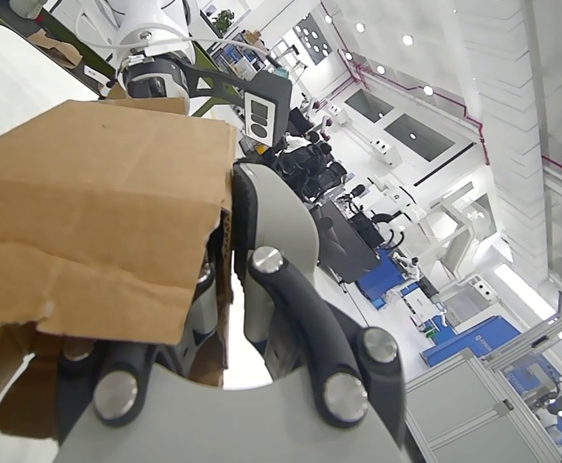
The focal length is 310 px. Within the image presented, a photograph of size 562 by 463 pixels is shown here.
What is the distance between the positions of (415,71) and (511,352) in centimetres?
544.2

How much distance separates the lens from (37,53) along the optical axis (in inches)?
16.86

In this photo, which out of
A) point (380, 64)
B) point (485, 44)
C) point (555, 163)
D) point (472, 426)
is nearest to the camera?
point (472, 426)

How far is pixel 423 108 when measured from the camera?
6709 millimetres

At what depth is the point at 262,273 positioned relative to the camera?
83 mm

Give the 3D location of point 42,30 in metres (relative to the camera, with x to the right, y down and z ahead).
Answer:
(-0.797, -0.667, 0.842)

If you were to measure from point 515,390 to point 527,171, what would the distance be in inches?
165.91

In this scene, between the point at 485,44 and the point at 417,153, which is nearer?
the point at 485,44

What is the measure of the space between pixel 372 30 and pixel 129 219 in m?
7.592

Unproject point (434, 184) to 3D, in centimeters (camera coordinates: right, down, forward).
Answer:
(313.9, -97.6, 665.6)

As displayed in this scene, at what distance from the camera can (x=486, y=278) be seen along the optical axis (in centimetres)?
676.5

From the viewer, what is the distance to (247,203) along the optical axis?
96 mm

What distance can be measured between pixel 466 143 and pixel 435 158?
0.663 meters

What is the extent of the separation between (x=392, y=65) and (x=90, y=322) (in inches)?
298.94

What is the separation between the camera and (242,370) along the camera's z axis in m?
0.410

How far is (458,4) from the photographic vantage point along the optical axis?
12.589 feet

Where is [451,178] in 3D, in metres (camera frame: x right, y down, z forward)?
(3.477, -1.087, 6.613)

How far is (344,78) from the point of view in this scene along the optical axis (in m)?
6.745

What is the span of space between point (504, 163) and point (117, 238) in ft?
22.841

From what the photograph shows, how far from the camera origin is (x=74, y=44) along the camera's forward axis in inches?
36.31

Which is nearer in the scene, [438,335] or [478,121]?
[478,121]

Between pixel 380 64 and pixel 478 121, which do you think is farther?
pixel 380 64

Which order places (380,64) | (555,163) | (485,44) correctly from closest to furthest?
(485,44), (555,163), (380,64)
